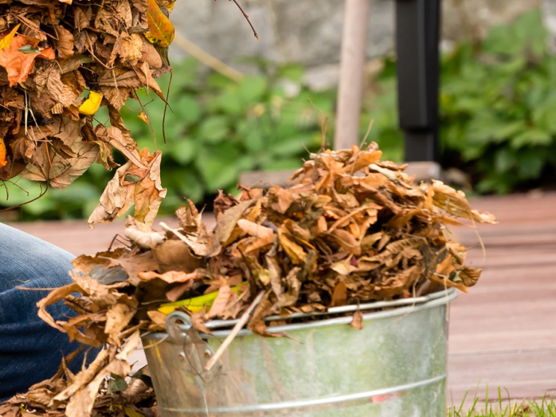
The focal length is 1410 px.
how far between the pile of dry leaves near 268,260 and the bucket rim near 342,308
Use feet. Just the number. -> 0.3
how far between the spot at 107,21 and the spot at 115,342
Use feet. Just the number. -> 1.2
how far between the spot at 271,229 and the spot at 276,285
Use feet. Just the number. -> 0.2
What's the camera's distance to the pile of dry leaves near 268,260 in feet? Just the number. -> 4.3
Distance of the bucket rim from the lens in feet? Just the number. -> 4.2
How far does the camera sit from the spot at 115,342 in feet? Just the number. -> 4.4
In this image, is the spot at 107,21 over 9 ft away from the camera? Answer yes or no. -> No
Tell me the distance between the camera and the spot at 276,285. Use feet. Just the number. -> 4.2
